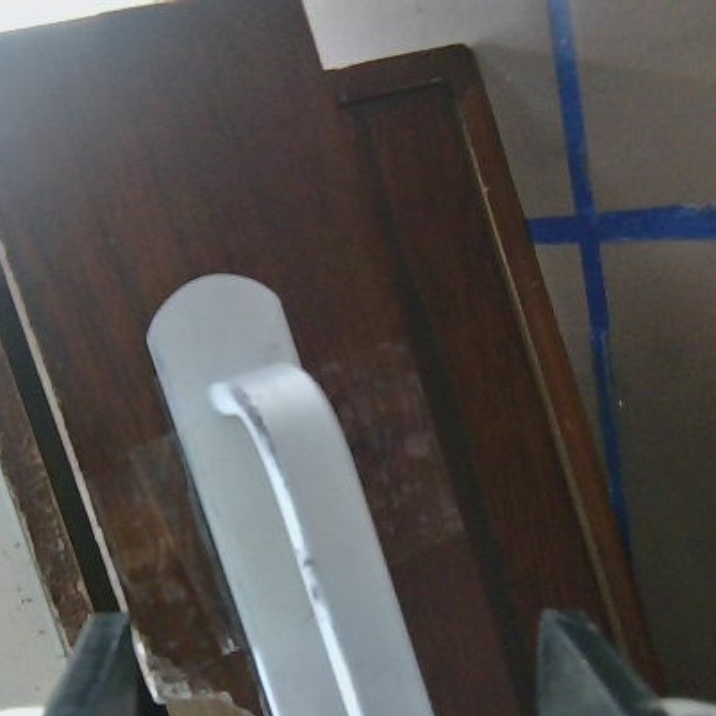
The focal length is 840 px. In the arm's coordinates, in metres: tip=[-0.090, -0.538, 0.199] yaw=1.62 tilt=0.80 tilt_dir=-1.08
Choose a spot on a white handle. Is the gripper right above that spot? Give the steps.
White handle: pixel (279, 482)
Where the gripper would land: (678, 350)
Gap right in the image ≈ -0.023 m
Gap up in the image ≈ 0.018 m, ignoring height (the point only appears below the landing spot because of the viewpoint)
Image right, in the arm's axes = (cos(yaw), sin(yaw)) = (cos(1.62), sin(1.62)) = (-0.049, 0.999)
Image up, in the arm's axes = (-sin(yaw), cos(yaw)) = (-0.999, -0.049)
Move = gap right × image right + gap up × image up = -0.023 × (-0.049, 0.999) + 0.018 × (-0.999, -0.049) = (-0.017, -0.024) m
Target = tip + move = (-0.090, -0.538) + (-0.017, -0.024) = (-0.107, -0.562) m
Length of the move = √((-0.017)² + (-0.024)²) = 0.029 m
Lined up (within 0.02 m)? 0.029 ≥ 0.02, so no
